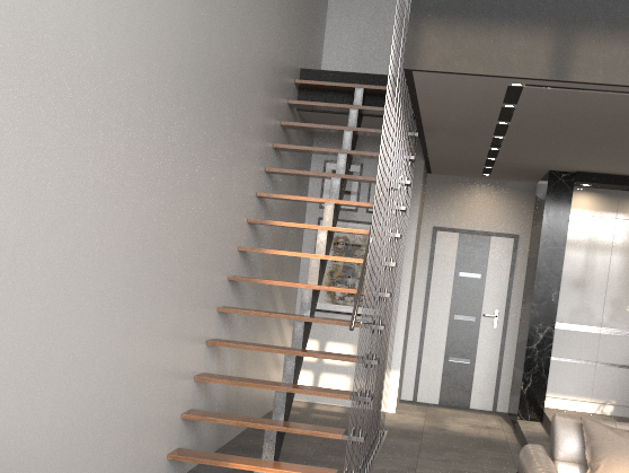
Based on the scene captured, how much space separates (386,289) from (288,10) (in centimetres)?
272

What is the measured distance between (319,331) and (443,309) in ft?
5.78

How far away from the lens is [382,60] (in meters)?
10.5

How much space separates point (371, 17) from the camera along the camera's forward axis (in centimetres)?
1057

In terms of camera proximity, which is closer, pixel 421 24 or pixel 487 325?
pixel 421 24

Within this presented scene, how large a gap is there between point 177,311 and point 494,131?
323 centimetres

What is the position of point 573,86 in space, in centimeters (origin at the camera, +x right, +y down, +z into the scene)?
(149, -85, 588)

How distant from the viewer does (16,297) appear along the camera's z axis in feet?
12.1

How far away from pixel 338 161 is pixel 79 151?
4.29 meters

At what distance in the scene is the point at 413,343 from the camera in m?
11.6

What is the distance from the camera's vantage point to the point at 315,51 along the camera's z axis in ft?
33.2

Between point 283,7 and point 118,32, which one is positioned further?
point 283,7

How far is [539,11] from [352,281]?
5065mm

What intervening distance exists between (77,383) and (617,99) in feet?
12.1

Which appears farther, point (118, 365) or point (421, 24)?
point (421, 24)

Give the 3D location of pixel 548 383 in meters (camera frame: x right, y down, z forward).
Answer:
(2.45, 1.54, 10.29)

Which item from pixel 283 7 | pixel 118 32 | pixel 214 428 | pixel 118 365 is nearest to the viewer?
pixel 118 32

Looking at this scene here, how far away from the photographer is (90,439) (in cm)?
459

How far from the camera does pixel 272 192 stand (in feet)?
28.1

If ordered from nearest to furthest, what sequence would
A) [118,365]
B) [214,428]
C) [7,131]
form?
1. [7,131]
2. [118,365]
3. [214,428]

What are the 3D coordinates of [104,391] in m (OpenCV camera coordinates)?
(-1.02, 0.75, 4.73)

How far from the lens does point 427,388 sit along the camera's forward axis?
452 inches

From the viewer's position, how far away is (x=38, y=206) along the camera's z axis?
383 cm
